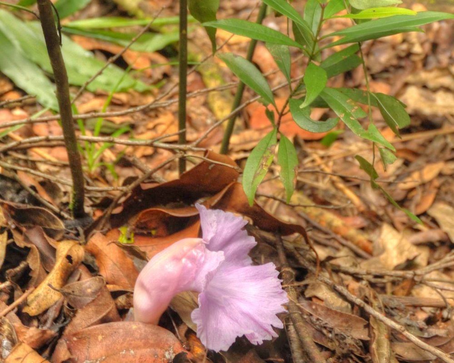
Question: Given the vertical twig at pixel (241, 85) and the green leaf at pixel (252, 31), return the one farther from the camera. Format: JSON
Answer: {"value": "vertical twig"}

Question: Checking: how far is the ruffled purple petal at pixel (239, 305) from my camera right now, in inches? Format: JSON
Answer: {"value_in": 12.0}

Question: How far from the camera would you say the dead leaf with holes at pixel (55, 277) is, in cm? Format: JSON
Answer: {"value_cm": 32.7}

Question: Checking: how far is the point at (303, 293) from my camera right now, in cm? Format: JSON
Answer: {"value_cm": 35.9}

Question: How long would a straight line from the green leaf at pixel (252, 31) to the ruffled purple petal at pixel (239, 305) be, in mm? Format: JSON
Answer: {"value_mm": 128}

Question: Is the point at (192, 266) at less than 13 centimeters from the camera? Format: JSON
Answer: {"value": false}

